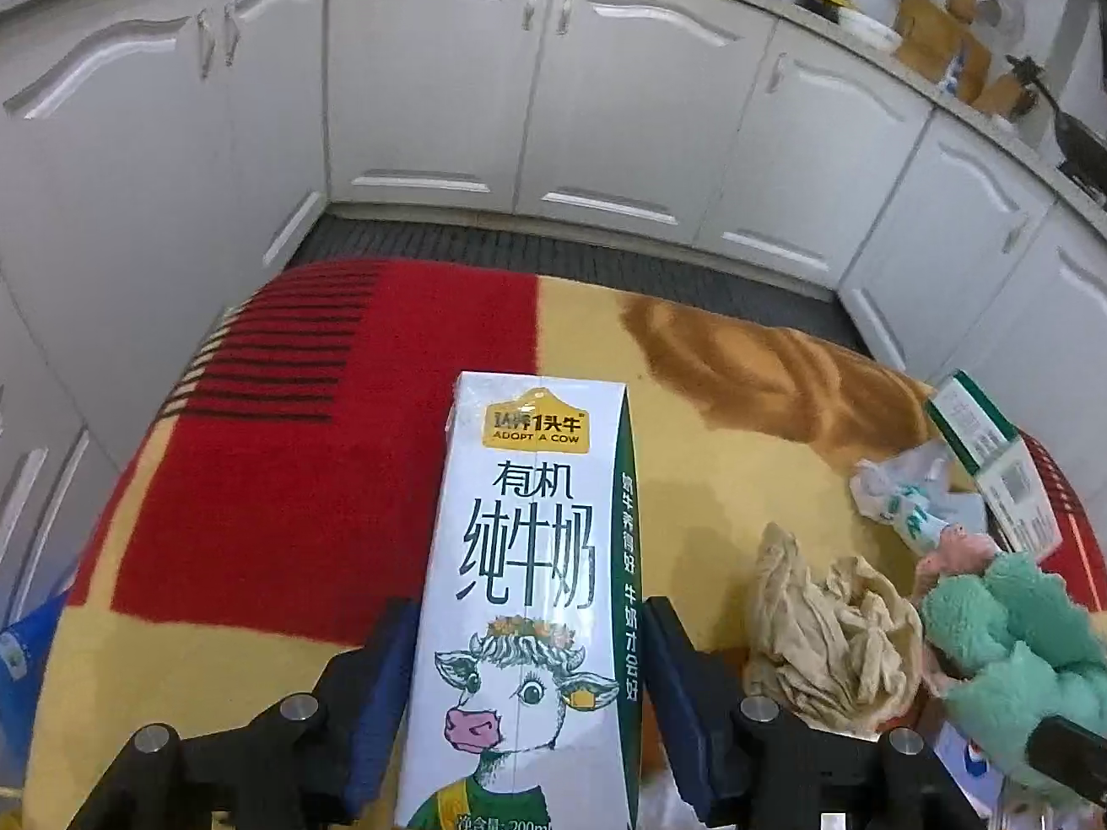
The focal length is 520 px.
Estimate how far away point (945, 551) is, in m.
0.126
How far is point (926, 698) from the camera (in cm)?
13.2
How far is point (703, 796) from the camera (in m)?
0.066
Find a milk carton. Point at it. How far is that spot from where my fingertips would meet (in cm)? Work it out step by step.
Where the fingertips would meet: at (526, 622), depth: about 13.1 cm
Milk carton: at (523, 740), depth: about 9.2 cm
Forward = object depth - fingertip depth = 9.2 - 13.1 = -3.9 cm
Right of the fingertips: about -0.1 cm
Down from the fingertips: about 1.4 cm
Total distance = sqrt(forward^2 + right^2 + down^2) = sqrt((-3.9)^2 + (-0.1)^2 + 1.4^2) = 4.1 cm
